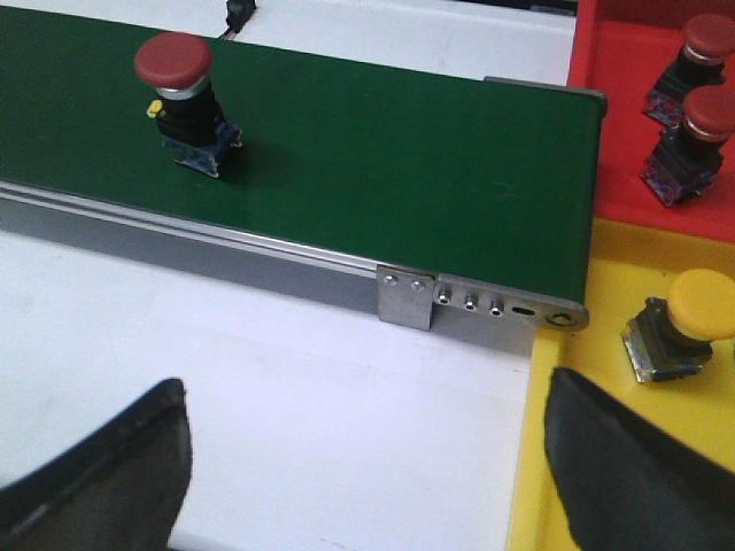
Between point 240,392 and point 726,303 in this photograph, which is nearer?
point 726,303

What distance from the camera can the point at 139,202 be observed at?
0.332 metres

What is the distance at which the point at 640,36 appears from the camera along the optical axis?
48.1cm

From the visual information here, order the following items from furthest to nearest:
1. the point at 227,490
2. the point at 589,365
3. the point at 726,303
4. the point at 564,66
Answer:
the point at 564,66
the point at 589,365
the point at 227,490
the point at 726,303

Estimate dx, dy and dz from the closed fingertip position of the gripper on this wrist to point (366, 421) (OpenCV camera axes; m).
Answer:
(-0.001, 0.062, 0.216)

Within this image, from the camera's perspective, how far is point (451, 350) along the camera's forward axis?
351mm

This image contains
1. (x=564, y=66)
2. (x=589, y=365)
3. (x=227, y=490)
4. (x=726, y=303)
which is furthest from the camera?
(x=564, y=66)

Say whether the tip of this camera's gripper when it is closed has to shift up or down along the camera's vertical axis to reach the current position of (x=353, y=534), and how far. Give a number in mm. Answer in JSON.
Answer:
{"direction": "down", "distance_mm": 113}

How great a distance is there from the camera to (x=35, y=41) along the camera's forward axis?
412 mm

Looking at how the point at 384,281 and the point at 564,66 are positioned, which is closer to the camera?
the point at 384,281

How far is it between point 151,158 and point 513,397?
0.262m

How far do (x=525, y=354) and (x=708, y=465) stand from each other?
27.5 centimetres

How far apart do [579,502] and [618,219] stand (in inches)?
11.42

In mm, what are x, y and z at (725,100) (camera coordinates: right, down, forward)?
(214, -96, 338)

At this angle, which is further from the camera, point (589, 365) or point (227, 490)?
point (589, 365)

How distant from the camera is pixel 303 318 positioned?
0.368 m

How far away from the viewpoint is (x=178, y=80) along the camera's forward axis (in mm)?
287

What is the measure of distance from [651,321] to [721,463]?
84 millimetres

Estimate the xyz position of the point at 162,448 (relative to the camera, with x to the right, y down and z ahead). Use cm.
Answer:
(-3.4, 3.2, 9.7)

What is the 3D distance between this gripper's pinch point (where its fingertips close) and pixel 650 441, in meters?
0.051

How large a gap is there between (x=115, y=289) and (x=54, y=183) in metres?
0.082

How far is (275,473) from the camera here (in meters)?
0.321

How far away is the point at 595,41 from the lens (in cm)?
46.8

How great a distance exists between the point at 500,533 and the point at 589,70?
0.337 meters

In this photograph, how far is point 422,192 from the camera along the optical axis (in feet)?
1.072

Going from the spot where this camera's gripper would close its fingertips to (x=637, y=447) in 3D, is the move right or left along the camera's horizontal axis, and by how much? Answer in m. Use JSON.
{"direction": "right", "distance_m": 0.037}

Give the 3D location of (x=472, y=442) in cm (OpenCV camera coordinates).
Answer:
(6.2, 10.3, 32.4)
